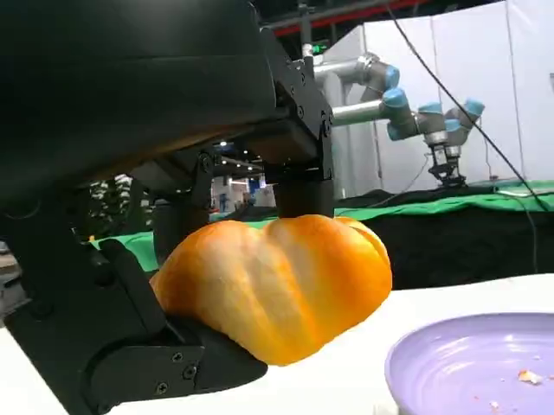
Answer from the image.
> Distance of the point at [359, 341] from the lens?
0.32 meters
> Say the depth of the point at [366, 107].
1.20 meters
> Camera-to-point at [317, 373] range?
0.27 meters
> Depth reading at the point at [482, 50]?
1.76 meters
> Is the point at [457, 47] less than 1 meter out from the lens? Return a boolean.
false
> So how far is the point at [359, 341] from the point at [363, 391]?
0.09 meters
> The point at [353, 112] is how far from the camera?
1.23 meters
